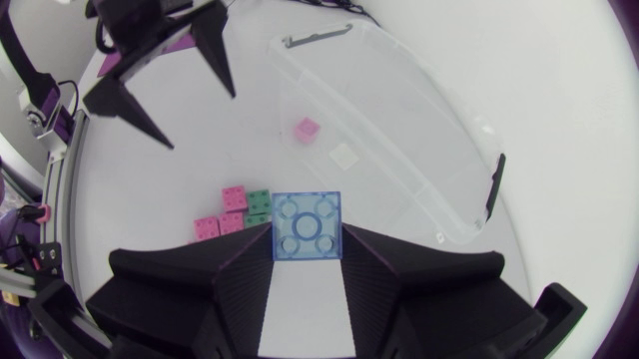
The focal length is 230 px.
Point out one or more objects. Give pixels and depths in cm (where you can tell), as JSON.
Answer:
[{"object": "clear plastic container", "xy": [400, 130]}, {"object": "translucent blue square duplo brick", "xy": [307, 226], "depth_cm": 9.6}]

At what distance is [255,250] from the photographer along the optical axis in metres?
0.069

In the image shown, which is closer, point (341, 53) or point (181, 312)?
point (181, 312)

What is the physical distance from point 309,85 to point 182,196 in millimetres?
237

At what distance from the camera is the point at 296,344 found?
225mm

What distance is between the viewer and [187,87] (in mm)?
385

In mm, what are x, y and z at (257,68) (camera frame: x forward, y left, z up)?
(442, 114, 213)

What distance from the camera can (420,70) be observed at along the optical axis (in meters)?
0.266

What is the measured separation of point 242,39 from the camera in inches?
19.31

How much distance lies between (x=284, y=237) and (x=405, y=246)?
2.05 inches

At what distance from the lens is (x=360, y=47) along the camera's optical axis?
1.015 feet

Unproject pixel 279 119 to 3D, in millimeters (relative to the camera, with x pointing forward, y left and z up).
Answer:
(385, 54, 85)

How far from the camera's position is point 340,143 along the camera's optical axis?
24.3 cm

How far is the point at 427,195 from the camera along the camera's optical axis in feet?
0.523

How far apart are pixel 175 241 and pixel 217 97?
0.870ft

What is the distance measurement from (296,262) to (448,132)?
279 mm

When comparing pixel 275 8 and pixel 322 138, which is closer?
pixel 322 138

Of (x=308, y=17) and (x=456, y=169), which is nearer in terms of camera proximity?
(x=456, y=169)
